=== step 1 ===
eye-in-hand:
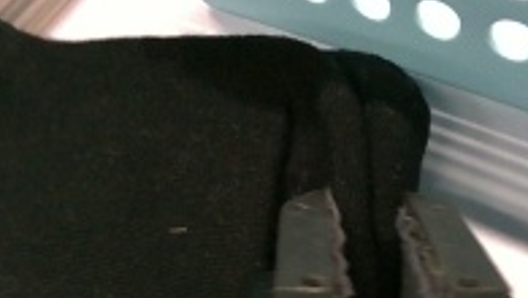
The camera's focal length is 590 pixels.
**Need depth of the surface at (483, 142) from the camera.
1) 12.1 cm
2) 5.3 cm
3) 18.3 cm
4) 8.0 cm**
1

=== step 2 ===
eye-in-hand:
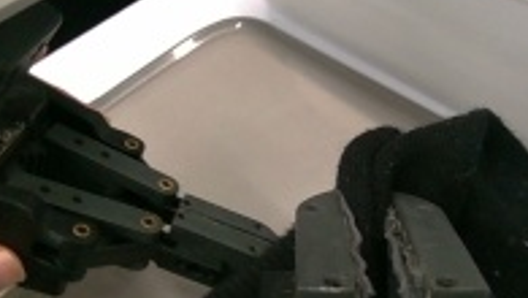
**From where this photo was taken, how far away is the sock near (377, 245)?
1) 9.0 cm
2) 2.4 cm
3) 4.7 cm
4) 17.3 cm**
1

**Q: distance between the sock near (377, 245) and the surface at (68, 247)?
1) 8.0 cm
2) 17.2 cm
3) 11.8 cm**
3

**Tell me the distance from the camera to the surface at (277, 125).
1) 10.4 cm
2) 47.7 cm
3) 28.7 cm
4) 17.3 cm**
3

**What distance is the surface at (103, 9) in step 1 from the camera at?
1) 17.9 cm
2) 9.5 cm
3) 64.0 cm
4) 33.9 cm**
1

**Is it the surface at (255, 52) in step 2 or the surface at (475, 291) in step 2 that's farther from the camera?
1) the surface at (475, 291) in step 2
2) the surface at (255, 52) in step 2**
2

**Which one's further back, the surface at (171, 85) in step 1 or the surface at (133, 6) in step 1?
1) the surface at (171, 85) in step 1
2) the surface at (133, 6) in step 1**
2

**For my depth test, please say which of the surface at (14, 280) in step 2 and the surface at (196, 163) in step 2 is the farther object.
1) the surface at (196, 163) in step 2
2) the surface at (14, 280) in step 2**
1

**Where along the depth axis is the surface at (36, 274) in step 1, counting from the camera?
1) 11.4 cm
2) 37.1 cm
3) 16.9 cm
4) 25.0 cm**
1

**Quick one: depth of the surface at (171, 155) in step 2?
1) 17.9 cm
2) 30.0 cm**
2

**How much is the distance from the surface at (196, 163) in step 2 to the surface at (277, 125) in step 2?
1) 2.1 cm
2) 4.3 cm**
2

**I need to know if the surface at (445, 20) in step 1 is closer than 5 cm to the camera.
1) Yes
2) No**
2

